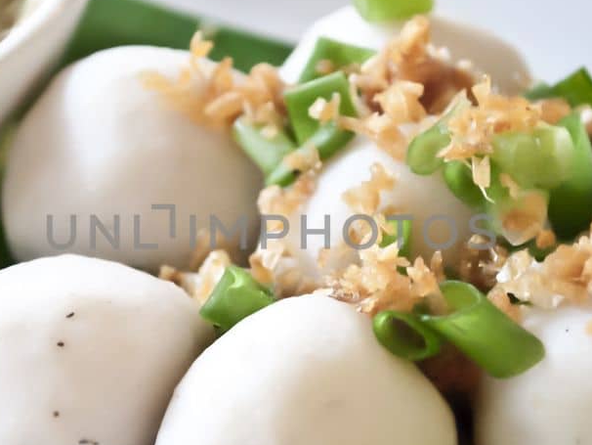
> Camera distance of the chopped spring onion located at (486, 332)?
0.182 meters.
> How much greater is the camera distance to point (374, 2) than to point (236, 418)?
0.040 meters.
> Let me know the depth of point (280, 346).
0.180 meters.
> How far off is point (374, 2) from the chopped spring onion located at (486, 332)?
0.049 meters.
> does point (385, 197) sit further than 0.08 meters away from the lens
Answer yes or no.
Yes.
